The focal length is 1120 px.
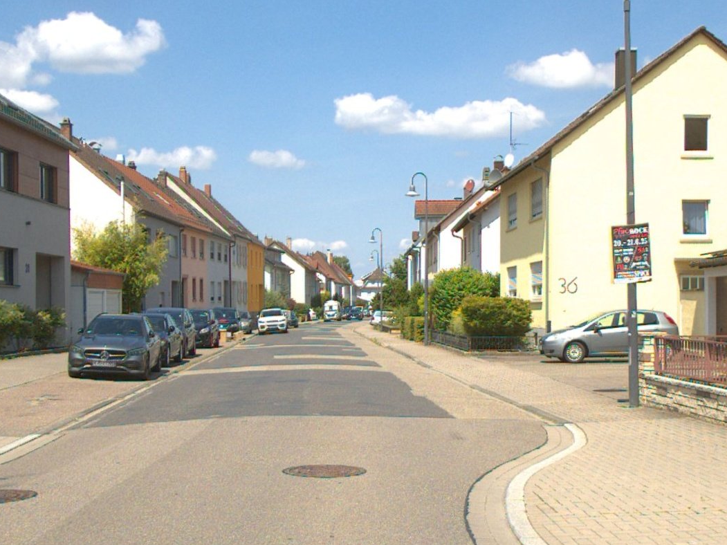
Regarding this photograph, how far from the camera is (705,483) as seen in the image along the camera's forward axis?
32.1 feet

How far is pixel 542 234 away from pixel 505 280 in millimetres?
7613

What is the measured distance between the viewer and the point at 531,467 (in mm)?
11230

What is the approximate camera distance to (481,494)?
9.52 metres

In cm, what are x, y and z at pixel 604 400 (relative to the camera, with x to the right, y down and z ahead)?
(414, 208, 1912)

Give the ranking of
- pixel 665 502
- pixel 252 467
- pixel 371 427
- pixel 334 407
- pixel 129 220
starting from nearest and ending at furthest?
pixel 665 502
pixel 252 467
pixel 371 427
pixel 334 407
pixel 129 220

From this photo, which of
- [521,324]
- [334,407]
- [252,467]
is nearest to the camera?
[252,467]

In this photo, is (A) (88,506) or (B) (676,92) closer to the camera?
(A) (88,506)

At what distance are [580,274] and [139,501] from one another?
30321mm

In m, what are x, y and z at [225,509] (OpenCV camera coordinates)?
(-1.09, 1.79, 8.81)

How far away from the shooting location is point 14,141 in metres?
40.3

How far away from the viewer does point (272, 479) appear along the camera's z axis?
10253mm

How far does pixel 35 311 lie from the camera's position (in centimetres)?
4207

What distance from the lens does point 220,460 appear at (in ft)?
38.8

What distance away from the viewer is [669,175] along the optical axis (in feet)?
125

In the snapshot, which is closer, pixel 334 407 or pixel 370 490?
pixel 370 490

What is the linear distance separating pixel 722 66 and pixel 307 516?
3351cm

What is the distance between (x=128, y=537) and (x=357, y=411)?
29.3ft

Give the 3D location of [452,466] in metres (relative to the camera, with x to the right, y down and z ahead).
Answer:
(0.90, 1.87, 11.23)

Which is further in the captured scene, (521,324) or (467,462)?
(521,324)

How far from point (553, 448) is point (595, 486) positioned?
10.0 ft

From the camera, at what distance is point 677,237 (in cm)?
3809

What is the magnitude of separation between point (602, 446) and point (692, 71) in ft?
92.4
